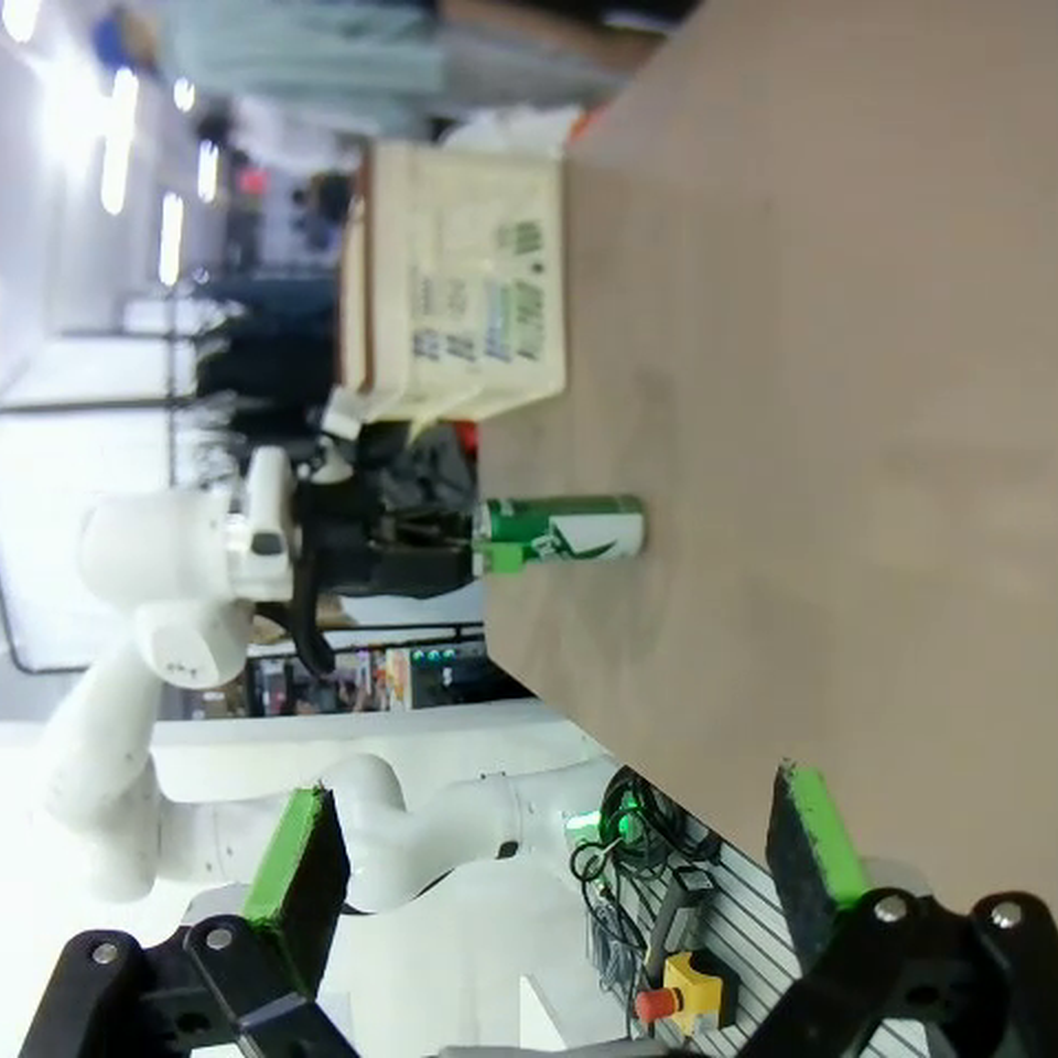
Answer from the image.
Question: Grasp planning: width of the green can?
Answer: Something like 4.9 centimeters.

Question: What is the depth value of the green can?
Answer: I'd say 62.5 centimeters.

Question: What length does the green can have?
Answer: It's about 14.1 centimeters long.

